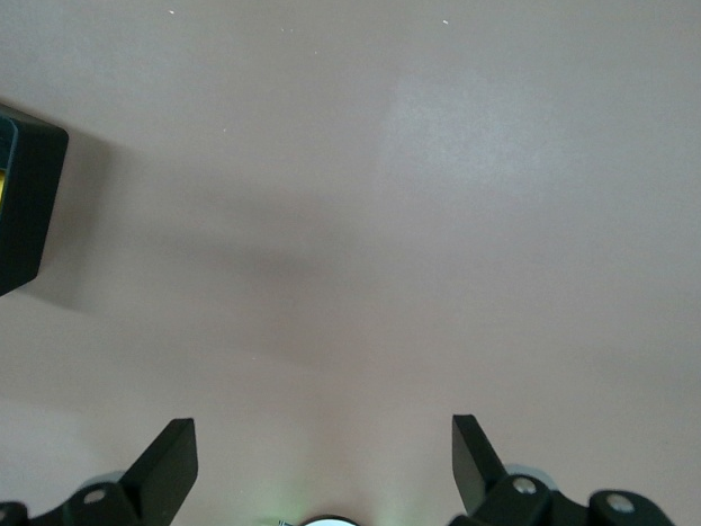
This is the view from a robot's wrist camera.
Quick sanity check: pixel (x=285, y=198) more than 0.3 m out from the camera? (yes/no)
yes
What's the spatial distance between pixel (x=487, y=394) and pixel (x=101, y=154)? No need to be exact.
about 0.64 m
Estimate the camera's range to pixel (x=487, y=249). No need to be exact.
about 0.59 m
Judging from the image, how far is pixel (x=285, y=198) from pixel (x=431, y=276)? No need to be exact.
about 0.23 m
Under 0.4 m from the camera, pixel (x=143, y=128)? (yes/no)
no
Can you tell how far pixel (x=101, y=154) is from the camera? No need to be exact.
about 0.58 m
